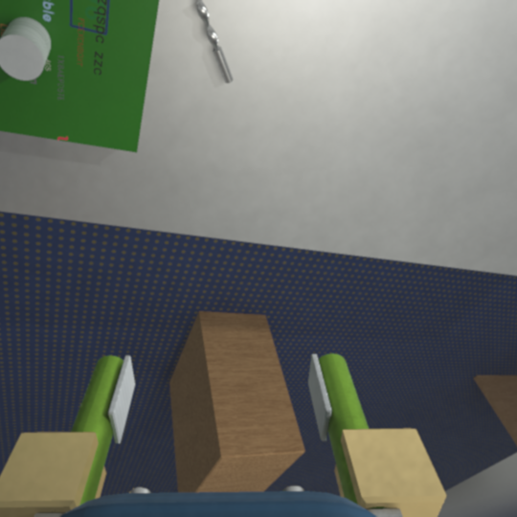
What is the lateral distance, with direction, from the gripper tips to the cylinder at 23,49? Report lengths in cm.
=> Left 13.6 cm.
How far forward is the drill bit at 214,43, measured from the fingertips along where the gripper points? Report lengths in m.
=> About 0.285 m.
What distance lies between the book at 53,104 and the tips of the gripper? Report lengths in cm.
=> About 29.7 cm.
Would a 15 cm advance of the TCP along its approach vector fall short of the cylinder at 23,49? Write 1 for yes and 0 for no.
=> 1
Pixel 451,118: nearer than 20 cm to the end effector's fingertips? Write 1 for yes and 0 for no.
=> 0
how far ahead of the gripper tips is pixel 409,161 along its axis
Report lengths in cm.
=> About 36.6 cm.
